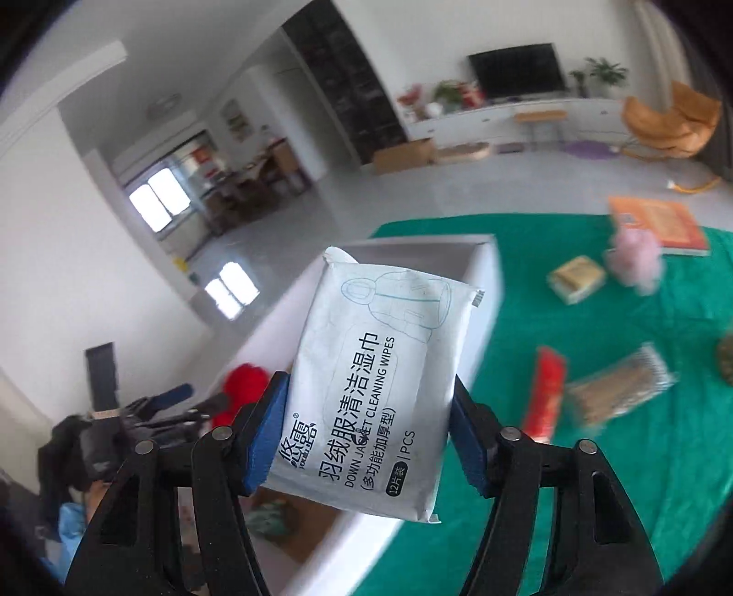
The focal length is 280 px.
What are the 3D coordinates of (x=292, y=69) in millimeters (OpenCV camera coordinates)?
(-1066, -3512, 3043)

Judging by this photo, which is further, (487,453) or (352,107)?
(352,107)

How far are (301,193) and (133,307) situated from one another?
3.091 m

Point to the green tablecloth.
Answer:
(642, 459)

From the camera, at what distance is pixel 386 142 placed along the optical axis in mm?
2824

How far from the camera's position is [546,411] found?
9.15 inches

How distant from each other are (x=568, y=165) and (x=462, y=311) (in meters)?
2.281

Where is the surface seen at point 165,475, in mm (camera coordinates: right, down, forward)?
(-63, 55, 61)

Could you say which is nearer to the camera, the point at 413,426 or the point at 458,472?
the point at 413,426

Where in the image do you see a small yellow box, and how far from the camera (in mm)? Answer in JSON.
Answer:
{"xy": [577, 273], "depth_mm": 325}

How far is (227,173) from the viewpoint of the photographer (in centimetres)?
415.2

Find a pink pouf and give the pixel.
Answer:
[635,257]

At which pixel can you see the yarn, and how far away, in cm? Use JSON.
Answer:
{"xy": [241, 381], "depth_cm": 27.0}

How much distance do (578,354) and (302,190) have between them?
4154 millimetres

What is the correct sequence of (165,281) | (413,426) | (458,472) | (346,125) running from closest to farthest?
1. (413,426)
2. (458,472)
3. (165,281)
4. (346,125)

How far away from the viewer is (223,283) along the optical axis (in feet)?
8.370

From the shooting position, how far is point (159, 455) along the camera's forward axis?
0.212 ft

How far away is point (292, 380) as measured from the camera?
113 mm

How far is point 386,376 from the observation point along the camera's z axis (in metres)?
0.110

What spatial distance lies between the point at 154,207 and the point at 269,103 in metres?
2.404

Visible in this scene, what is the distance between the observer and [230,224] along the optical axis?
4275mm

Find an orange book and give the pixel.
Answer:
(660,225)

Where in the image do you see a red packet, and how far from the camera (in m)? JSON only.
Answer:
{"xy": [545, 394], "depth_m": 0.247}
